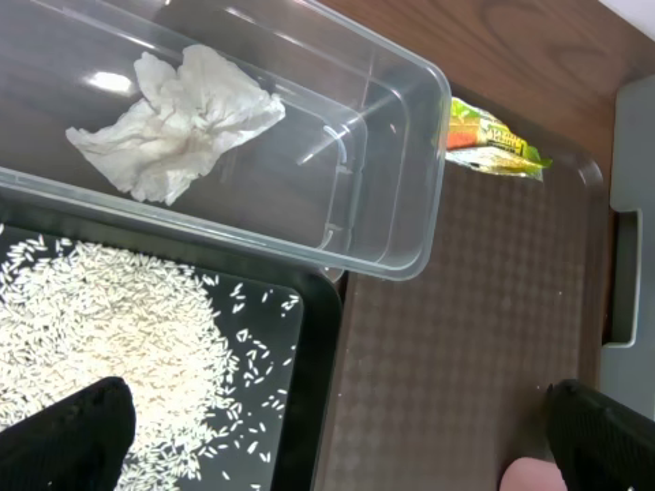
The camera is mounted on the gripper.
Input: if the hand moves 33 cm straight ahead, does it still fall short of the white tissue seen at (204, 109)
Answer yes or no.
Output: No
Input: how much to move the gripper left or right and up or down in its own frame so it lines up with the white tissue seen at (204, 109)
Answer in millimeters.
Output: Left 82 mm, up 28 mm
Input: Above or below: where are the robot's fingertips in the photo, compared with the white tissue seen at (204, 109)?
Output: Below
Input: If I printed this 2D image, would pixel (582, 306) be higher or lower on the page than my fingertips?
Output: Higher
